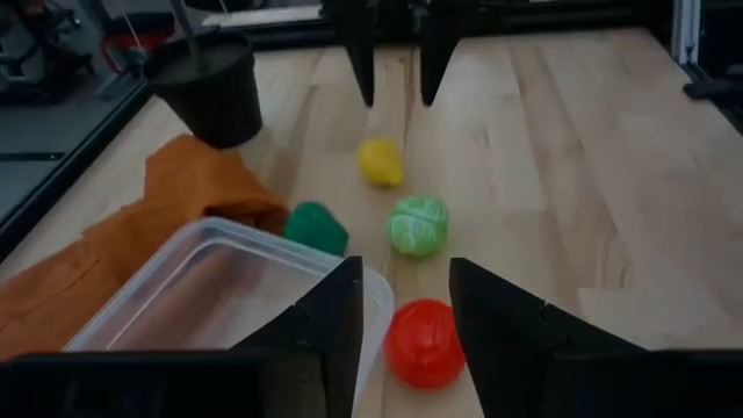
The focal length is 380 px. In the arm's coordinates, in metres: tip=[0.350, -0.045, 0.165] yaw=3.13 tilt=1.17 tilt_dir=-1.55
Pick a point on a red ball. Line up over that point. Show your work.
Red ball: at (424, 341)
Where the gripper would land: below the image
Offset right in the image ~ 0.010 m
Offset up in the image ~ 0.046 m
Image right, in the arm's axes = (cos(yaw), sin(yaw)) = (cos(3.13), sin(3.13)) = (-1.000, 0.012)
Image up, in the arm's axes = (-sin(yaw), cos(yaw)) = (-0.012, -1.000)
Move = offset right * image right + offset up * image up = 0.010 * (-1.000, 0.012) + 0.046 * (-0.012, -1.000) = (-0.011, -0.046) m
New position = tip + move = (0.350, -0.045) + (-0.011, -0.046) = (0.339, -0.091) m
Distance to move = sqrt((-0.011)**2 + (-0.046)**2) = 0.047 m
Lined up already (within 0.02 m)? 0.047 >= 0.02, so no
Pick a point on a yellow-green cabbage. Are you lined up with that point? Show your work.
Yellow-green cabbage: at (418, 224)
Where the gripper would land: below the image
Offset right in the image ~ 0.014 m
Offset up in the image ~ 0.139 m
Image right, in the arm's axes = (cos(yaw), sin(yaw)) = (cos(3.13), sin(3.13)) = (-1.000, 0.012)
Image up, in the arm's axes = (-sin(yaw), cos(yaw)) = (-0.012, -1.000)
Move = offset right * image right + offset up * image up = 0.014 * (-1.000, 0.012) + 0.139 * (-0.012, -1.000) = (-0.016, -0.139) m
New position = tip + move = (0.350, -0.045) + (-0.016, -0.139) = (0.334, -0.184) m
Distance to move = sqrt((-0.016)**2 + (-0.139)**2) = 0.140 m
Lined up (within 0.02 m)? 0.140 >= 0.02, so no
